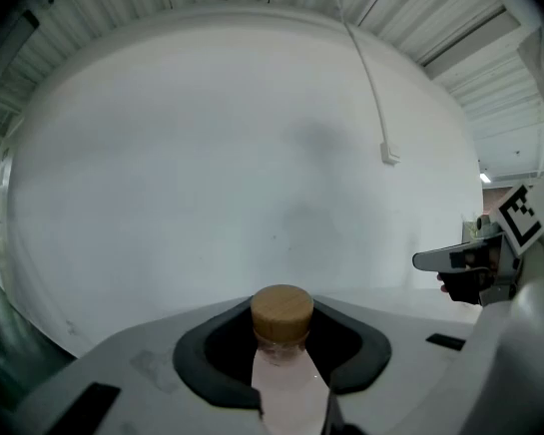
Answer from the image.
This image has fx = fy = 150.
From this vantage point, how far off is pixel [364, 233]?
Roughly 0.513 m

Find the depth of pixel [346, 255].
Roughly 0.503 m

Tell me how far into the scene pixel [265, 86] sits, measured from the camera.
Roughly 0.462 m

